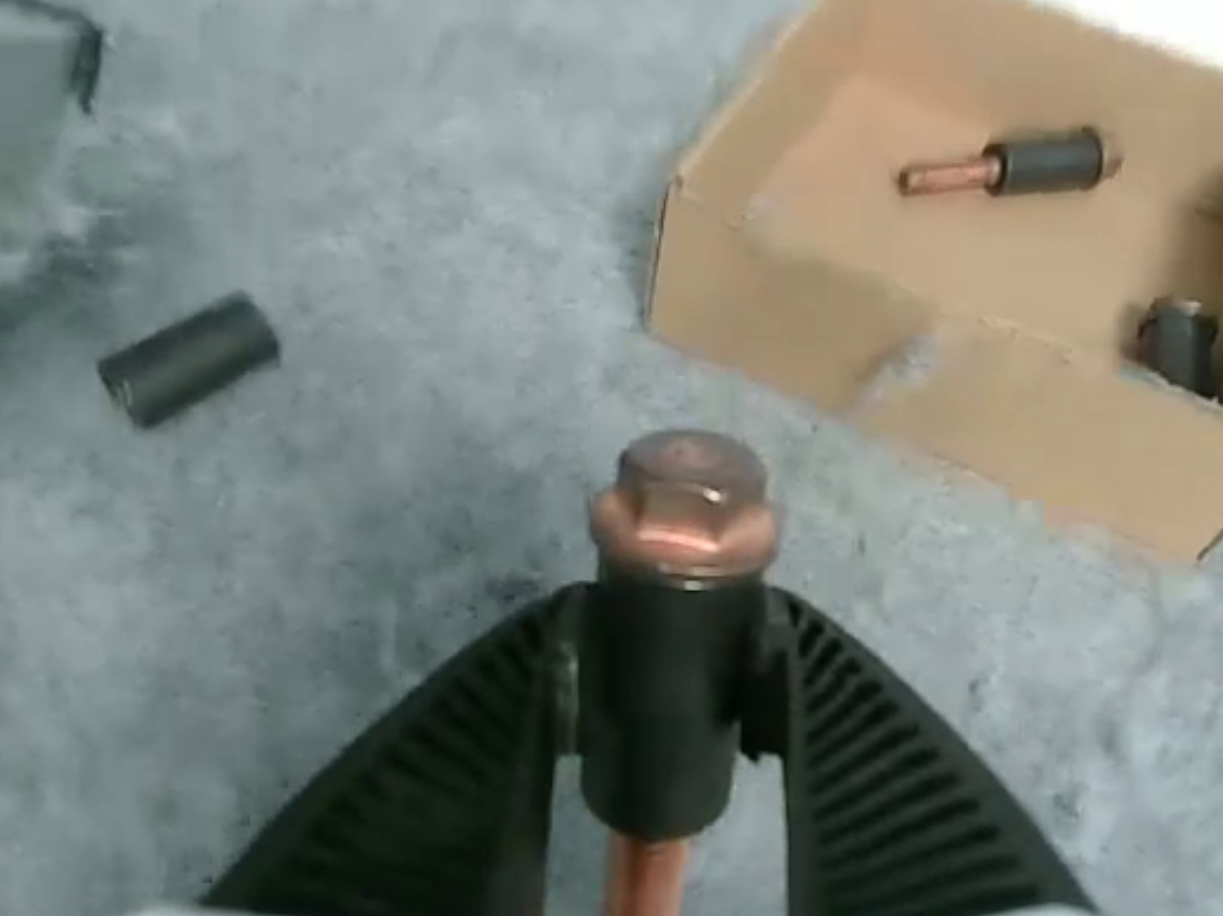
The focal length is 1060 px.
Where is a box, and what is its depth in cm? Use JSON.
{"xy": [964, 397], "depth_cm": 24.8}
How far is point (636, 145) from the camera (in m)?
0.332
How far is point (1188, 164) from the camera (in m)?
0.345
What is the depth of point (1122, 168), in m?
0.354
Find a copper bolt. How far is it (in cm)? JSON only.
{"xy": [681, 508], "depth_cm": 10.8}
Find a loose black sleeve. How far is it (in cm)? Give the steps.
Location: (190, 357)
Endpoints: (171, 323), (208, 395)
Apparent span = √((208 - 171)² + (395 - 323)²) = 81 px
Real span ≈ 1.8 cm
Distance = focal length · real span / apparent span = 1060 · 1.8 / 81 = 23.6 cm
